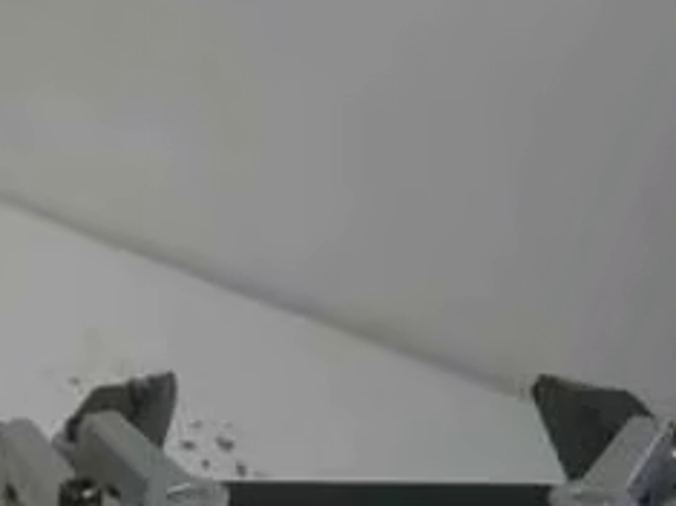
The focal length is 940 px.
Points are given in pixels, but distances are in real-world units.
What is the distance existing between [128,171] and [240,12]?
13.3cm

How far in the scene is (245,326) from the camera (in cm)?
57.1

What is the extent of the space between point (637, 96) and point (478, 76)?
0.083 m

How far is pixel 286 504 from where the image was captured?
16.0 centimetres

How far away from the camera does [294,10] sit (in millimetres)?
518

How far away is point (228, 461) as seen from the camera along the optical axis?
0.472 metres

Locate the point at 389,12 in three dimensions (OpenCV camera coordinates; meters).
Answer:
(0.028, -0.131, 0.504)

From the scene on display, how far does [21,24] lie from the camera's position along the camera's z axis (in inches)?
22.30

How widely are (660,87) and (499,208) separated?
110 millimetres

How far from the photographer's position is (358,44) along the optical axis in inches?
20.36

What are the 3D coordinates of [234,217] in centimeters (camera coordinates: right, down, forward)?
(-6.5, -2.4, 59.0)

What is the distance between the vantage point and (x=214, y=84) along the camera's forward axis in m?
0.551

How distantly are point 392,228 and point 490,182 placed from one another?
2.63 inches

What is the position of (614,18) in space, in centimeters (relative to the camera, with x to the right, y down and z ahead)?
(14.1, -12.0, 47.6)

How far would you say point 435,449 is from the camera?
53.8 cm

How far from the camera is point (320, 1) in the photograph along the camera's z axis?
0.512m

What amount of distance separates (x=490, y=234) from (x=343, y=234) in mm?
89
